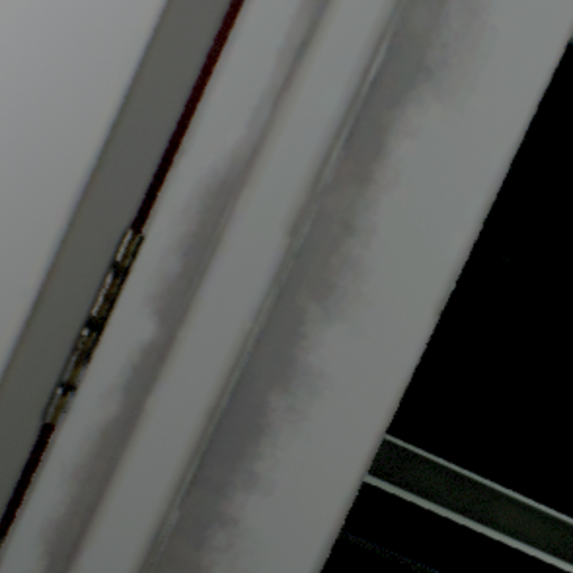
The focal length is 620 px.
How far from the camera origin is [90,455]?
1.79 ft

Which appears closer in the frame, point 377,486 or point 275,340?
point 275,340

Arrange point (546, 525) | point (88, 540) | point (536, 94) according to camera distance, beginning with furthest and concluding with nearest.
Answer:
point (546, 525)
point (536, 94)
point (88, 540)

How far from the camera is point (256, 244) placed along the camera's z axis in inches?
20.4

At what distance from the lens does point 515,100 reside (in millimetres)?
540

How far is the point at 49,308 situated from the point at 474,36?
40 centimetres

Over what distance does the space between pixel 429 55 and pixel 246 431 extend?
35 cm

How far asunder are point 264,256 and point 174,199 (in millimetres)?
96

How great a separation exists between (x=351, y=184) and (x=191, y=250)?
14cm

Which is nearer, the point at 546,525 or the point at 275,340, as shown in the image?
the point at 275,340

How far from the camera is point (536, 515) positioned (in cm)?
138

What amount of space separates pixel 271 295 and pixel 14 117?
0.22 metres

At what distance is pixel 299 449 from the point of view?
53cm

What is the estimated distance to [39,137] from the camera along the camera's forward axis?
1.71 ft

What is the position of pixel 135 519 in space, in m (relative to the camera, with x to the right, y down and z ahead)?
(-0.12, 0.19, 0.50)

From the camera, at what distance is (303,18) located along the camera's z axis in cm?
57

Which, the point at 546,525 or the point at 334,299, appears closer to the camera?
the point at 334,299

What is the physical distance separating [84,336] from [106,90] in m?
0.18

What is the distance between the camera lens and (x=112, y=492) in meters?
0.51

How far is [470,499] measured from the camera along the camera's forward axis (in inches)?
55.1

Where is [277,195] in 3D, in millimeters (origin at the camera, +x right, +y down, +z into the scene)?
(-2, -66, 520)

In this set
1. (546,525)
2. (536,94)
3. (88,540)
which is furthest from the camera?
(546,525)

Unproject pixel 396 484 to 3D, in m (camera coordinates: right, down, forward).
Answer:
(0.26, 0.47, 1.42)
